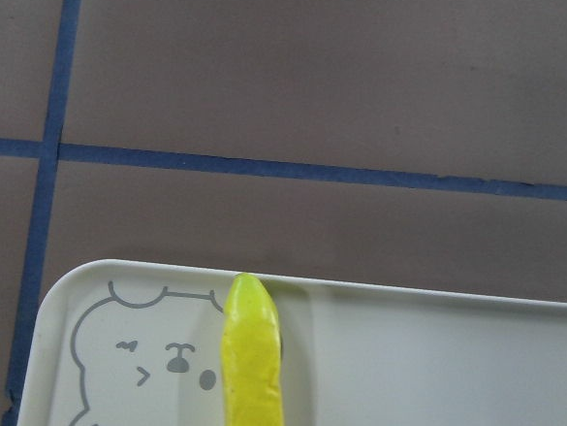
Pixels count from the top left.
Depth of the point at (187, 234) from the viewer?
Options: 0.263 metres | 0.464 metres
0.263 metres

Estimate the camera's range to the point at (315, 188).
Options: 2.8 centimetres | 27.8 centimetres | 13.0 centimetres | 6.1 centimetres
27.8 centimetres

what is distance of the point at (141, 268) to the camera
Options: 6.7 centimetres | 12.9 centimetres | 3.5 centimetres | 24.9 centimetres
24.9 centimetres

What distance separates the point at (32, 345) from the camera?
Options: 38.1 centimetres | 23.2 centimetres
23.2 centimetres

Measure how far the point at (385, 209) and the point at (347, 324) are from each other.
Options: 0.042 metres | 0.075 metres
0.075 metres

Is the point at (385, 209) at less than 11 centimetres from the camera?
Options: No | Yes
No

